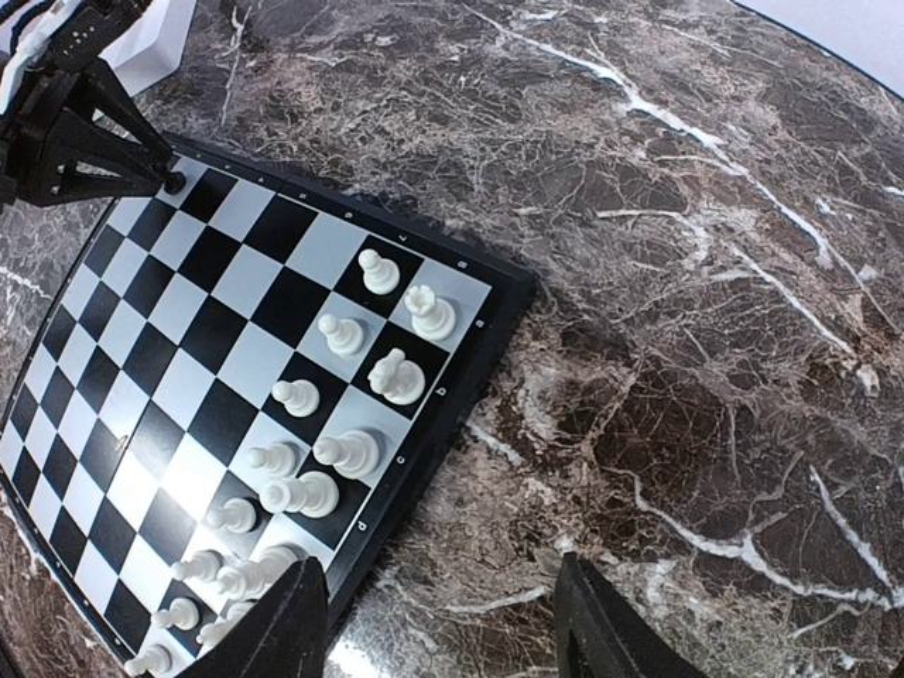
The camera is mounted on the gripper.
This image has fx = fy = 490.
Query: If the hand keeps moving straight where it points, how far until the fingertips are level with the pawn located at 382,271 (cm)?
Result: 13.3 cm
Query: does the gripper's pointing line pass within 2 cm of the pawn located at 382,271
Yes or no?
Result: No
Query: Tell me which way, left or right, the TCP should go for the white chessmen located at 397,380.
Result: Left
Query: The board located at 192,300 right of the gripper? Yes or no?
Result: No
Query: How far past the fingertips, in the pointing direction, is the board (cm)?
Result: 15.6 cm
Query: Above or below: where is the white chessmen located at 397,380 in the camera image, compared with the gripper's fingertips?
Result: Above
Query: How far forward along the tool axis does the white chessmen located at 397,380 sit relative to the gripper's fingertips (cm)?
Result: 9.1 cm
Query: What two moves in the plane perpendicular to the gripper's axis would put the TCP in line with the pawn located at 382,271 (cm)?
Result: 2.5 cm left; 2.6 cm up
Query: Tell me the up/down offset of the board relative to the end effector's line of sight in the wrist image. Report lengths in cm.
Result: 0.6 cm up
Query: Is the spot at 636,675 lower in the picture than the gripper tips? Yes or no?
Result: Yes
